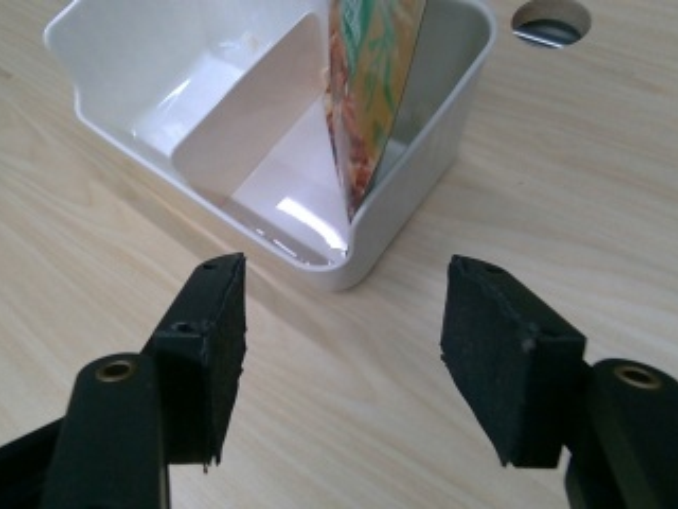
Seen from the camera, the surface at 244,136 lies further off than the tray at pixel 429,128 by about 0.09 metres.
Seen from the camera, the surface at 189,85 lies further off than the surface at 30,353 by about 0.07 metres.
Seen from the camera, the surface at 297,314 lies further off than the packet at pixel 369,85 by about 0.09 metres.
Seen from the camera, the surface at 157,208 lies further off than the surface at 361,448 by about 0.08 metres.
